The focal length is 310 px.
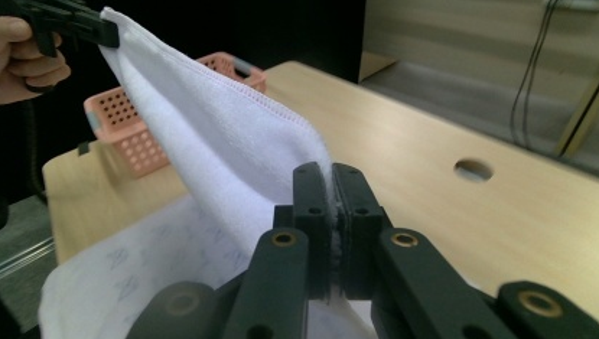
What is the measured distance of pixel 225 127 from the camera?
0.138 m

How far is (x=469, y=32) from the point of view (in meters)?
1.342

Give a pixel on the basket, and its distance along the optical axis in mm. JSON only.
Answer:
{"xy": [129, 134], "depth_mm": 470}

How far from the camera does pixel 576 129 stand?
125.5 cm

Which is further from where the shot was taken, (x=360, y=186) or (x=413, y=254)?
(x=360, y=186)

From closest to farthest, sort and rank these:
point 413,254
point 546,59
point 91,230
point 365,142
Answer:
point 413,254 → point 91,230 → point 365,142 → point 546,59

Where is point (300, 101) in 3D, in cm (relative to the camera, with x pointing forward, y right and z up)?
(65.4, 0.3, 14.1)

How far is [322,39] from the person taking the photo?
1.386 meters

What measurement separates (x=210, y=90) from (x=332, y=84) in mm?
577

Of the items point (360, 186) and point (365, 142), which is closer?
point (360, 186)

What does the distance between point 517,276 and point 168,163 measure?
509 millimetres

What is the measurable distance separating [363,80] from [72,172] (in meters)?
1.831

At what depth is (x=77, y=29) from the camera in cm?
29.3

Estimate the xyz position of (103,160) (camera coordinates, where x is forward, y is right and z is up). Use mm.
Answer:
(570, -361, 16)

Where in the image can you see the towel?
[208,134]

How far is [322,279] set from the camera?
7.7 centimetres

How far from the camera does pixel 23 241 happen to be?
1.293m

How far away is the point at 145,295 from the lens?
35.0 cm

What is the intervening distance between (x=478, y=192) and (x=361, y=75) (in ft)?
5.803
